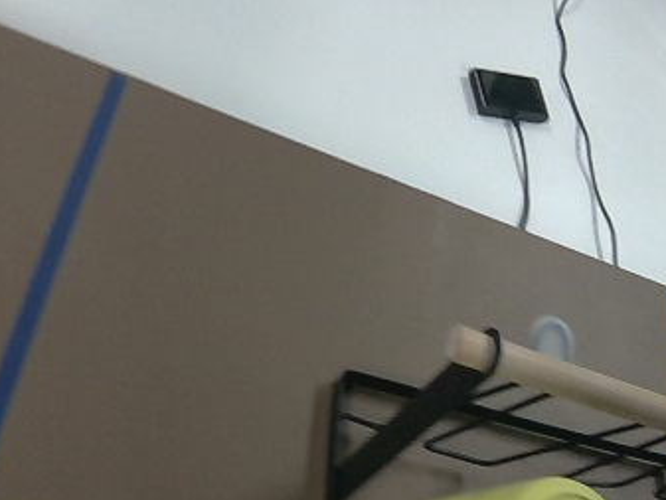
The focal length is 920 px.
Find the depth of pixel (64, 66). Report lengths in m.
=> 0.58 m
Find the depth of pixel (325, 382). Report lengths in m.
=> 0.50 m
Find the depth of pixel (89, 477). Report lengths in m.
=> 0.45 m
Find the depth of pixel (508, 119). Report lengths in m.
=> 0.75 m
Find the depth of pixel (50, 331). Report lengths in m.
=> 0.49 m
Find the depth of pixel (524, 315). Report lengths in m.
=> 0.56 m
